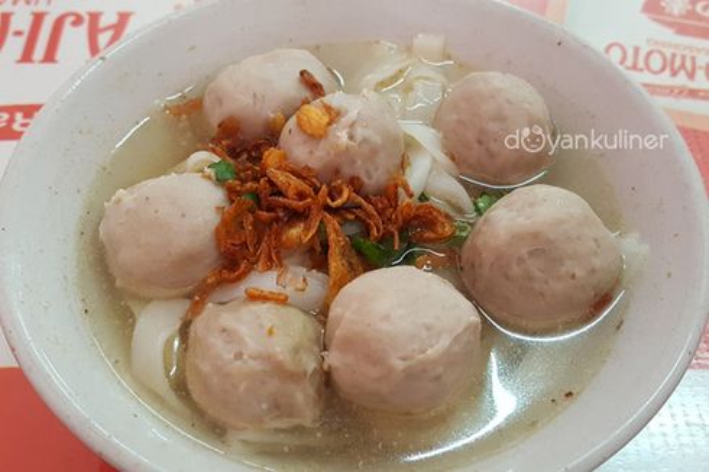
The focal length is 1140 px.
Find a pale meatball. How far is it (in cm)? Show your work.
Position in the image: (540, 259)
Endpoints: (462, 270), (618, 249)
Apparent size = sqrt((618 - 462)^2 + (270 - 249)^2) = 157 px
Physical size: about 3.8 cm
Distance from the camera = focal length * physical size / apparent size = 1140 * 3.8 / 157 = 27.6 cm
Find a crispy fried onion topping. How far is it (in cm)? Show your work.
Position in the image: (303, 219)
Endpoints: (222, 216), (453, 225)
Apparent size = sqrt((453 - 222)^2 + (225 - 216)^2) = 231 px
Physical size: about 5.8 cm
Distance from the camera = focal length * physical size / apparent size = 1140 * 5.8 / 231 = 28.6 cm
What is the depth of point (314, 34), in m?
0.350
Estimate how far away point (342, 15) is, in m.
0.349
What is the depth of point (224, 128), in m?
0.308
